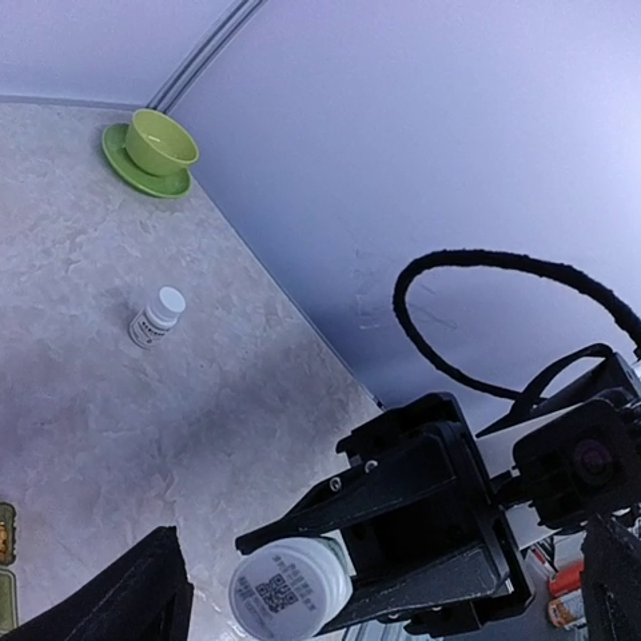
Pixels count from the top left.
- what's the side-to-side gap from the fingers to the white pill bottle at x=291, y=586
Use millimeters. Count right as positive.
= -22
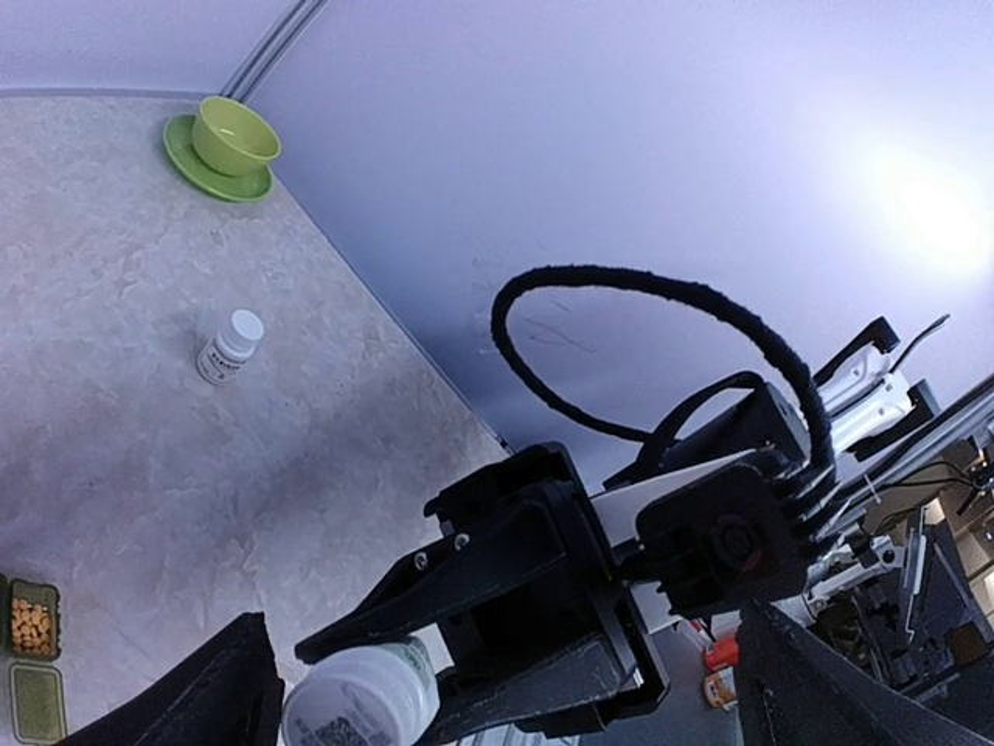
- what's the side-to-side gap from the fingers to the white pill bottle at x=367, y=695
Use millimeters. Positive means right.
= -27
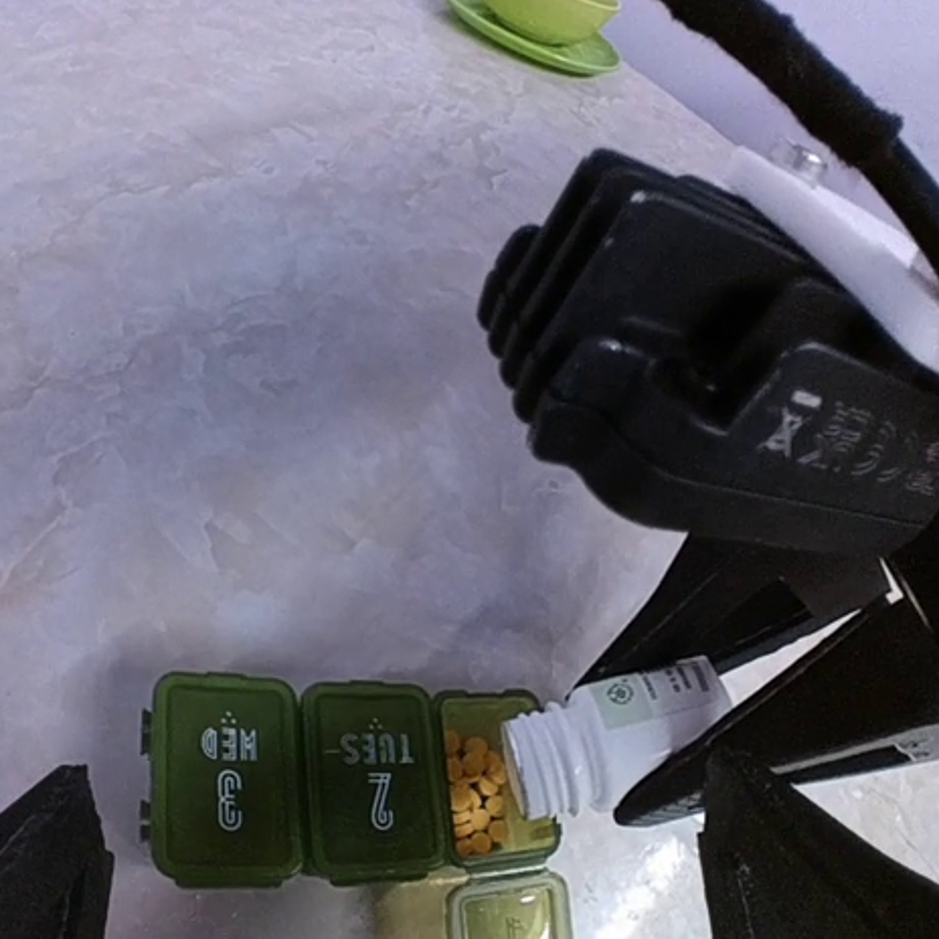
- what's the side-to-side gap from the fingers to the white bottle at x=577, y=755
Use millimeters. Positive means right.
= 35
